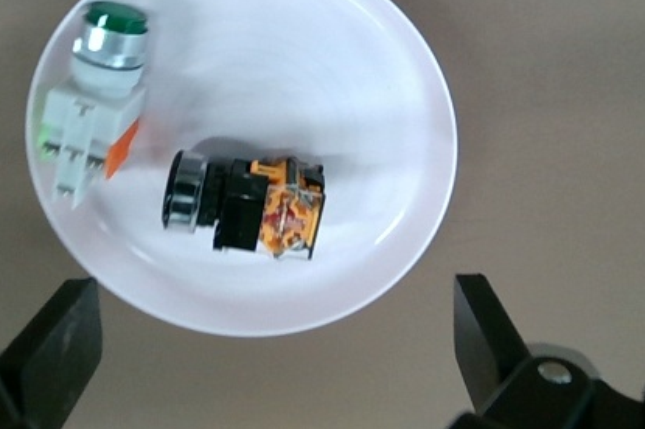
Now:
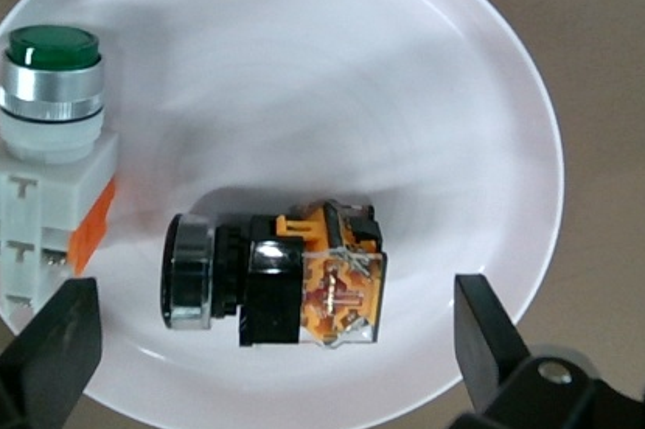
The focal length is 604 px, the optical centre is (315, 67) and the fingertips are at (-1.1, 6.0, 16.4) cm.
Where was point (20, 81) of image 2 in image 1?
[92, 37]
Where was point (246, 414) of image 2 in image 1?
[208, 308]
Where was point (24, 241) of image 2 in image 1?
[77, 147]
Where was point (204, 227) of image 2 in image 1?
[199, 161]
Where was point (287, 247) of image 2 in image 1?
[257, 181]
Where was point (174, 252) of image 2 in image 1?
[177, 175]
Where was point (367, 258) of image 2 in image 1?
[311, 195]
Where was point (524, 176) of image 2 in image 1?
[432, 158]
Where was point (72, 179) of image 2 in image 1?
[117, 108]
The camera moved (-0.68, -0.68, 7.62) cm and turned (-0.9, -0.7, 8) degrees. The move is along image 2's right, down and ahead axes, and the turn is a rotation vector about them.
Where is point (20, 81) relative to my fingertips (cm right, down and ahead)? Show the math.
In image 1: (92, 37)
Lens distortion: small
Corrected for the turn = (92, 37) rotated by (0.9, 0.7, -8) degrees = (98, 58)
Parallax in x = 98 − 20 = 78 px
Pixels from centre = 98 − 315 = -217 px
Depth = (focal length × move right − pixels from centre × move ahead) ÷ parallax = (604 × (-0.68) − (-217) × 7.62) ÷ 78 = (-410.72 − (-1653.54)) ÷ 78 = 1242.82 ÷ 78 = 15.9 cm
Right of the camera = (x − centre x) × depth ÷ focal length = (20 − 315) × 15.9 ÷ 604 = -7.8 cm
Down from the camera = (y − centre y) × depth ÷ focal length = (81 − 67) × 15.9 ÷ 604 = 0.4 cm
From the fingertips = (right, down, depth) − fingertips = (-7.8, 0.4, 15.9) − (-1.1, 6.0, 16.4) = (-6.7, -5.6, -0.5) cm
Would closing now pinch that exact spot? no
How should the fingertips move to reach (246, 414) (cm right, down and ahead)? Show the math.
In image 1: (208, 308)
Lens distortion: small
Corrected for the turn = (208, 308) rotated by (0.9, 0.7, -8) degrees = (250, 309)
Parallax in y = 309 − 414 = -105 px
Pixels from centre = 309 − 67 = 242 px
Depth = (focal length × move down − pixels from centre × move ahead) ÷ parallax = (604 × (-0.68) − 242 × 7.62) ÷ (-105) = (-410.72 − 1844.04) ÷ (-105) = -2254.76 ÷ (-105) = 21.5 cm
Right of the camera = (x − centre x) × depth ÷ focal length = (246 − 315) × 21.5 ÷ 604 = -2.5 cm
Down from the camera = (y − centre y) × depth ÷ focal length = (414 − 67) × 21.5 ÷ 604 = 12.4 cm
From the fingertips = (right, down, depth) − fingertips = (-2.5, 12.4, 21.5) − (-1.1, 6.0, 16.4) = (-1.4, 6.4, 5.1) cm
Would closing now pinch that exact spot? no
